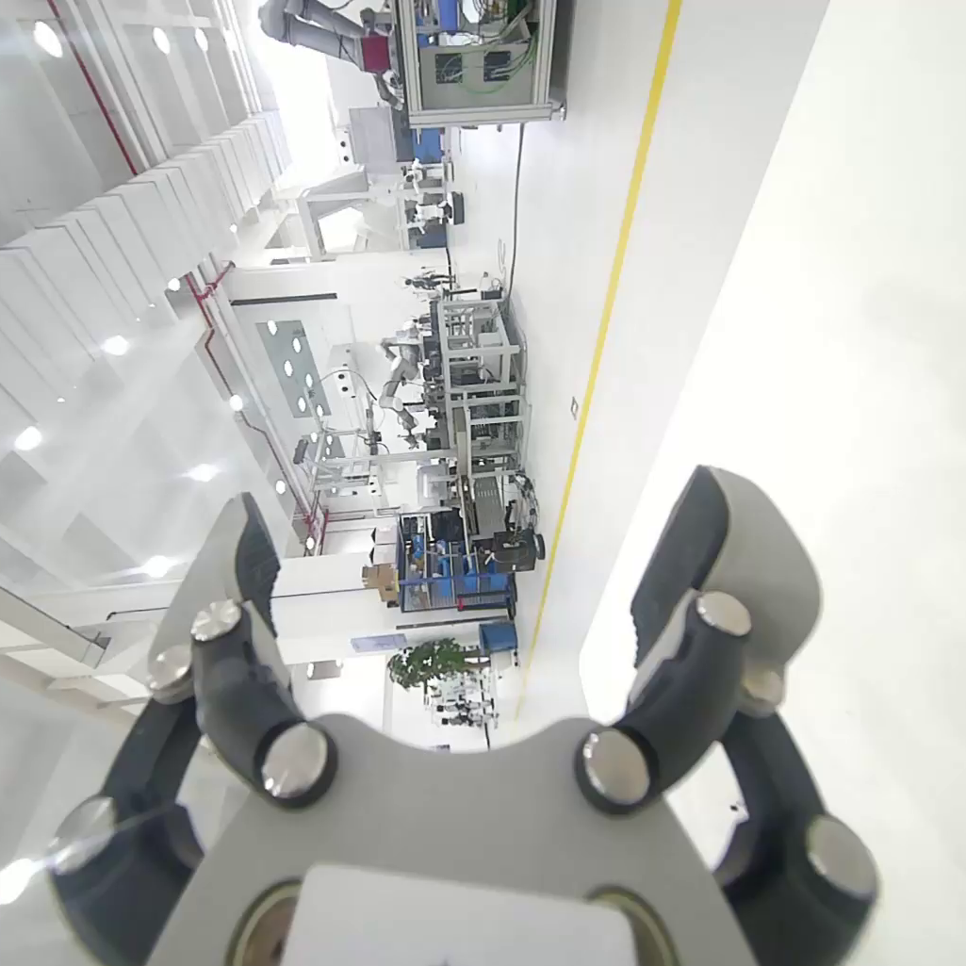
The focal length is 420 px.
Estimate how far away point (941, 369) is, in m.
0.187
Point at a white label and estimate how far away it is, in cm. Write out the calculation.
Pixel: (367, 931)
Opposite edges: (291, 930), (630, 930)
Size in the image = 630 - 291 = 339 px
Real size ≈ 3.5 cm
Distance from the camera = focal length · real size / size in the image = 420 · 3.5 / 339 = 4.3 cm
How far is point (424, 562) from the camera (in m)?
5.408
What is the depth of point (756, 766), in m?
0.072
